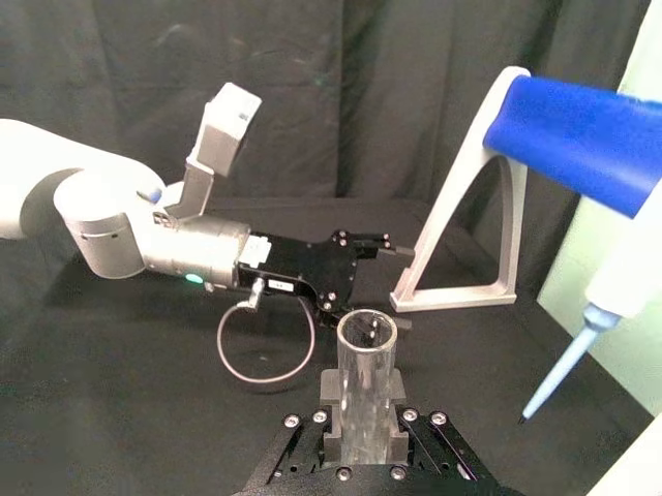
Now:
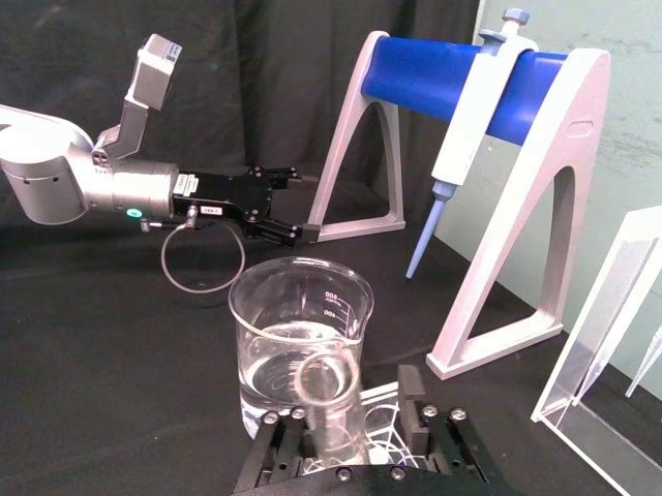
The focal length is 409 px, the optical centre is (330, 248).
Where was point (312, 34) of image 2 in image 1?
[427, 57]
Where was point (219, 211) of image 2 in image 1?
[290, 287]
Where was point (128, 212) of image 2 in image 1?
[188, 277]
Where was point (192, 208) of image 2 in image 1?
[259, 281]
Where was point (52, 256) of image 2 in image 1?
[119, 295]
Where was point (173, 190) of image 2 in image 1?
[239, 257]
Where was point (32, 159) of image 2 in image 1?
[90, 217]
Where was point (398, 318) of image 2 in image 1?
[501, 450]
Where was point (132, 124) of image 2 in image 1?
[196, 188]
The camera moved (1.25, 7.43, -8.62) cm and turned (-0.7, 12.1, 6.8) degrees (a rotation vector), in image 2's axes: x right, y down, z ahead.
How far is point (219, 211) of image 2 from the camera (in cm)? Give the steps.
Match in image 1: (290, 287)
Lens distortion: small
Without the rotation = (290, 287) rotated by (0.7, -12.1, -6.8) degrees = (205, 293)
Parallax in y = 293 - 211 = 82 px
Pixels from centre = 293 - 248 = 45 px
Depth = (focal length * move down - pixels from centre * move ahead) / parallax = (409 * 7.43 - 45 * (-8.62)) / 82 = (3038.87 - (-387.9)) / 82 = 3426.77 / 82 = 41.8 cm
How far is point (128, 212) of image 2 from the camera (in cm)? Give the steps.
Match in image 1: (188, 277)
Lens distortion: small
Without the rotation = (188, 277) rotated by (0.7, -12.1, -6.8) degrees = (87, 299)
Parallax in y = 299 - 212 = 87 px
Pixels from centre = 299 - 248 = 51 px
Depth = (focal length * move down - pixels from centre * move ahead) / parallax = (409 * 7.43 - 51 * (-8.62)) / 87 = (3038.87 - (-439.62)) / 87 = 3478.49 / 87 = 40.0 cm
